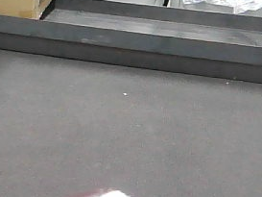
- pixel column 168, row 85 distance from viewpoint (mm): 930
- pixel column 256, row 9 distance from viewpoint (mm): 1331
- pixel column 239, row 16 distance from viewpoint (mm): 1201
